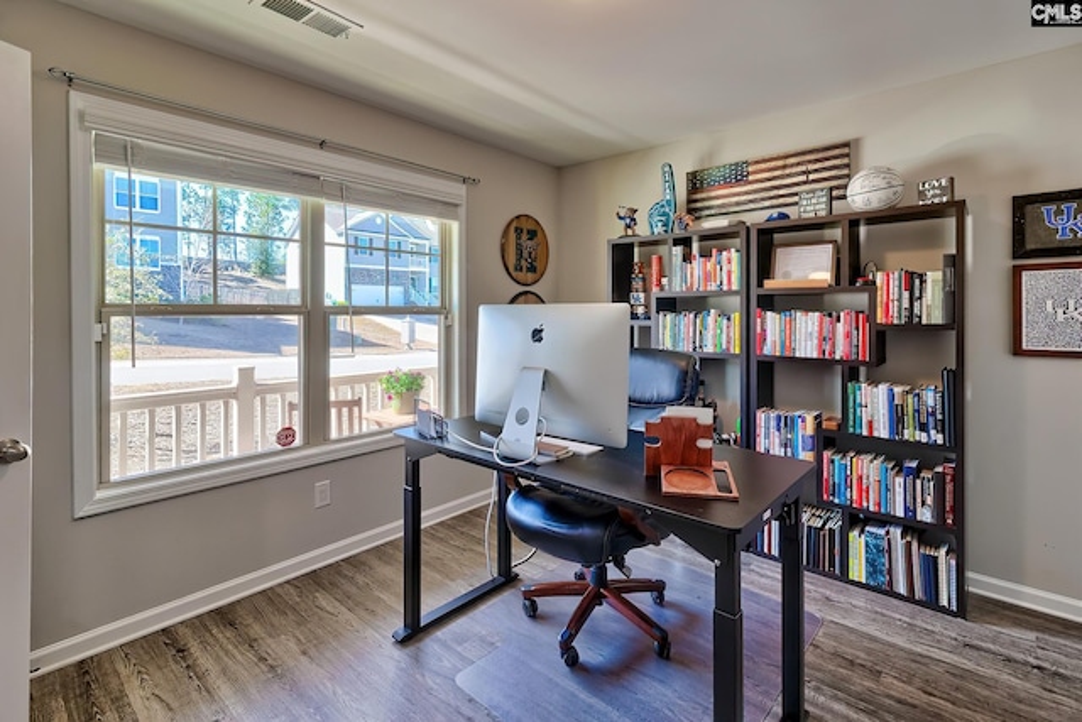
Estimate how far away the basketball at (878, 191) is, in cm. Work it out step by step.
Edge pixels: (846, 189), (904, 189)
True span ≈ 27.0 cm
Span in pixels = 904 - 846 = 58 px
Focal length ≈ 530 px
Distance from the camera = focal length · true span / span in pixels = 530 · 27.0 / 58 = 246.7 cm
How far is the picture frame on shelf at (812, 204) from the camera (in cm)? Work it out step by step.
Edge pixels: (797, 203), (832, 203)
True span ≈ 17.6 cm
Span in pixels = 832 - 797 = 35 px
Distance from the camera = focal length · true span / span in pixels = 530 · 17.6 / 35 = 266.5 cm
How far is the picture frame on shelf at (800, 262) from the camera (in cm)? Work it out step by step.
Edge pixels: (764, 280), (835, 277)
True span ≈ 37.3 cm
Span in pixels = √((835 - 764)² + (280 - 277)²) = 71 px
Distance from the camera = focal length · true span / span in pixels = 530 · 37.3 / 71 = 278.4 cm
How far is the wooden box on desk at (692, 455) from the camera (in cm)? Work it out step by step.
Edge pixels: (643, 465), (729, 465)
True span ≈ 25.1 cm
Span in pixels = 729 - 643 = 86 px
Distance from the camera = focal length · true span / span in pixels = 530 · 25.1 / 86 = 154.7 cm
